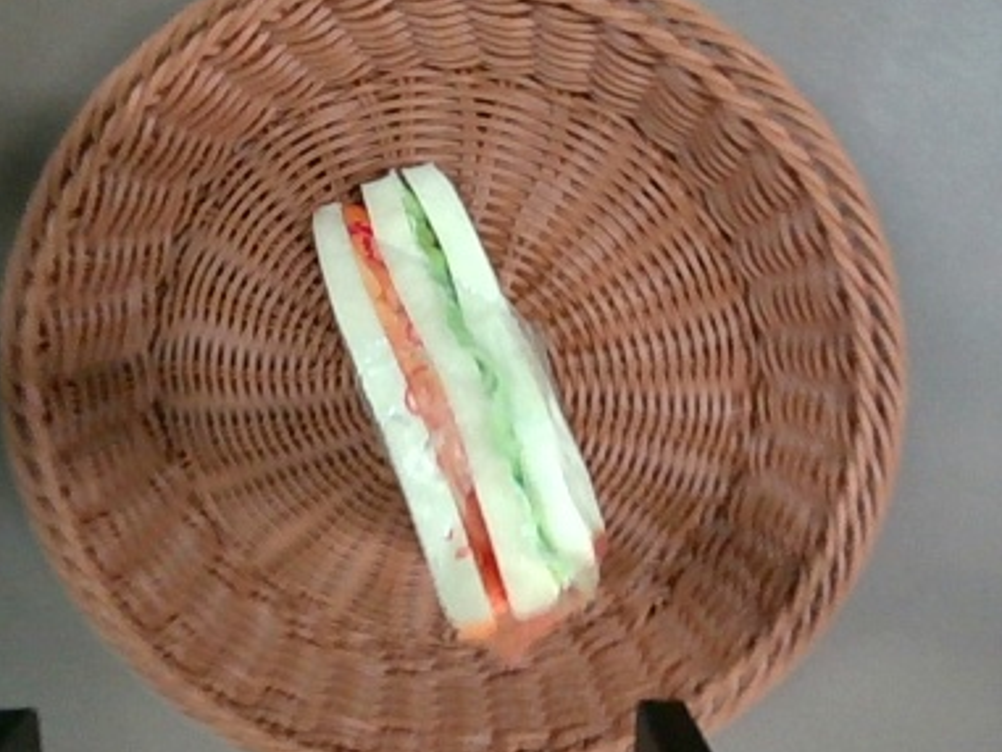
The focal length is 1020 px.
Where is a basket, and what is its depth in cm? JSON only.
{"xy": [740, 253], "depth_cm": 35.7}
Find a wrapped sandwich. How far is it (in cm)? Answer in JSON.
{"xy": [458, 411], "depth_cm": 28.8}
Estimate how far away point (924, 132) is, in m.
0.354
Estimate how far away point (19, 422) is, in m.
0.343
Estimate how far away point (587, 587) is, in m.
0.278
